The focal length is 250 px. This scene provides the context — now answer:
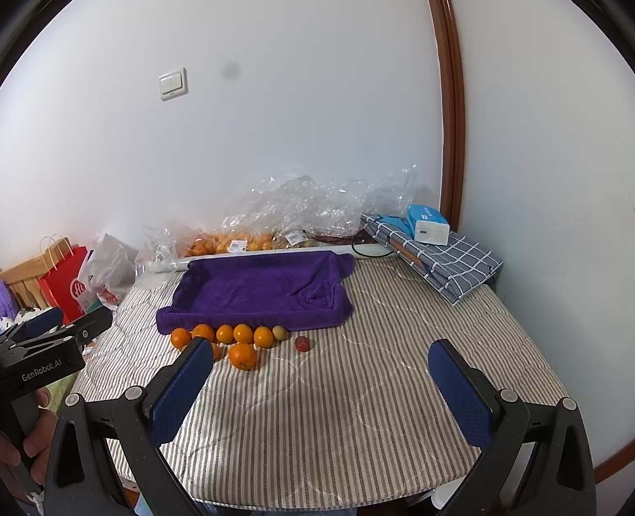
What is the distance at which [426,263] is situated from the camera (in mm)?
480

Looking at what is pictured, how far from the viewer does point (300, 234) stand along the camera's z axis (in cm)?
66.5

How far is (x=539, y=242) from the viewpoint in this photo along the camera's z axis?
384 millimetres

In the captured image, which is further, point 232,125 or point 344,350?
point 232,125

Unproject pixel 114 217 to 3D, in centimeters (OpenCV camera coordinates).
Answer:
(-72.3, -15.1, 68.2)

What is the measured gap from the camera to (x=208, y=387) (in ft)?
1.062

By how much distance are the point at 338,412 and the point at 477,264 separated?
0.448 metres

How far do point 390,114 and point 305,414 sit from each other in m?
0.740

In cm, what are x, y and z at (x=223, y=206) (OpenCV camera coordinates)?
(-28.3, -15.4, 71.5)

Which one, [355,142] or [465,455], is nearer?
[465,455]

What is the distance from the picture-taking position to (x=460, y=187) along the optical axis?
678 mm

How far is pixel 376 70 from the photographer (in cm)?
55.8

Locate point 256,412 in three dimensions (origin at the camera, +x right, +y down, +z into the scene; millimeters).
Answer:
(-84, 209, 292)

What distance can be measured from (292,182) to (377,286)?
37.9 centimetres

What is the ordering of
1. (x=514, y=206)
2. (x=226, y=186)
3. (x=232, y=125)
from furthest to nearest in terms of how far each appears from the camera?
(x=226, y=186), (x=232, y=125), (x=514, y=206)

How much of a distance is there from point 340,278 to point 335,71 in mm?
556

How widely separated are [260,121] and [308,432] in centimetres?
70.4

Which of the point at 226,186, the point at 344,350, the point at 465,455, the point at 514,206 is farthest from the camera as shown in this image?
the point at 226,186

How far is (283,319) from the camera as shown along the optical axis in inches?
16.35

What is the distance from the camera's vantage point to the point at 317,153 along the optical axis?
67.1cm

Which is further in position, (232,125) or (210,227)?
(210,227)

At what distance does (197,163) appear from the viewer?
2.123 ft
